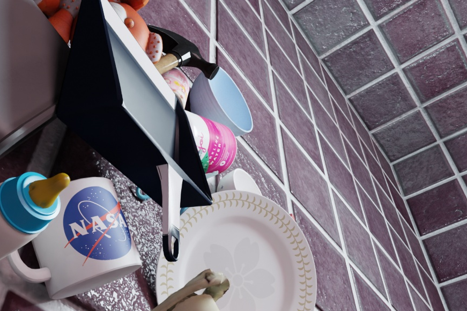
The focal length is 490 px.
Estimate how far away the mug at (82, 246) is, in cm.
46.8
